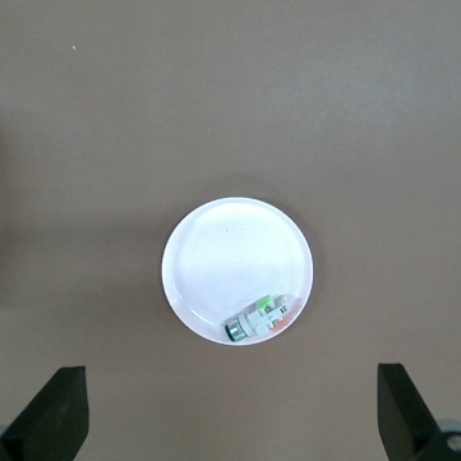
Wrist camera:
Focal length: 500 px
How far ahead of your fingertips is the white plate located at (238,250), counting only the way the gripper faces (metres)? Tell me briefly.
Still 0.444 m.
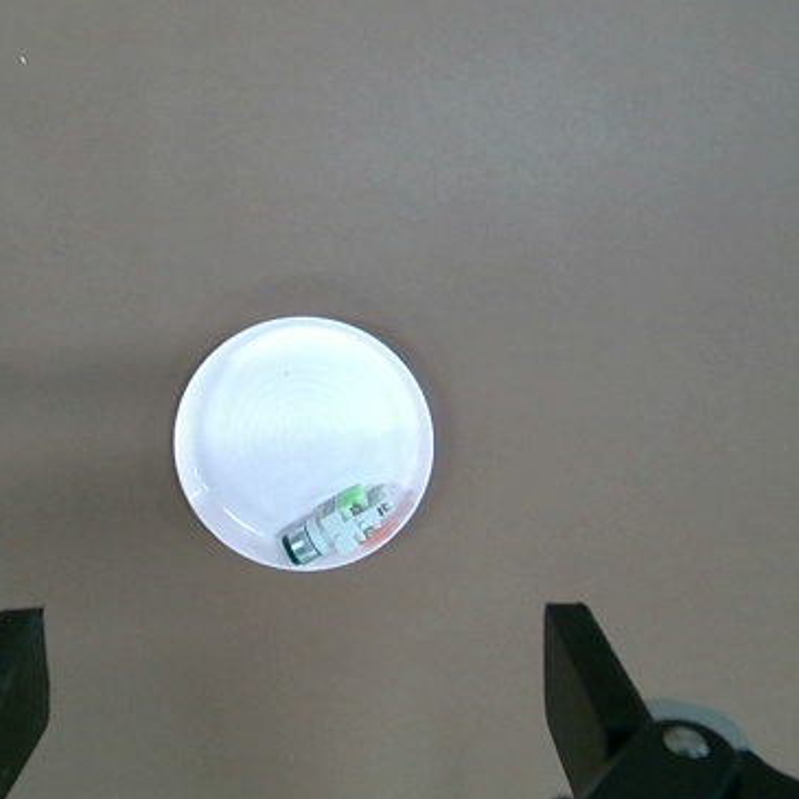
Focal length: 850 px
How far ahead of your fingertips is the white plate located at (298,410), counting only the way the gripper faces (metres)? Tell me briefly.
Still 0.443 m.
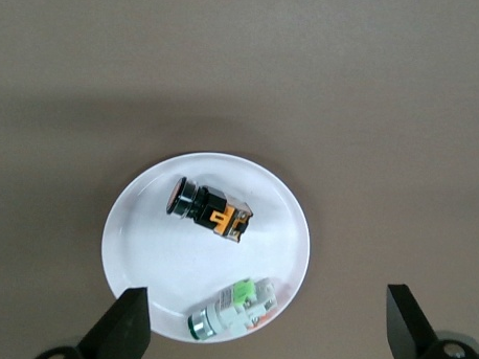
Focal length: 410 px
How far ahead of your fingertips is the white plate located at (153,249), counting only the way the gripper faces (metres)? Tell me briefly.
Still 0.204 m.
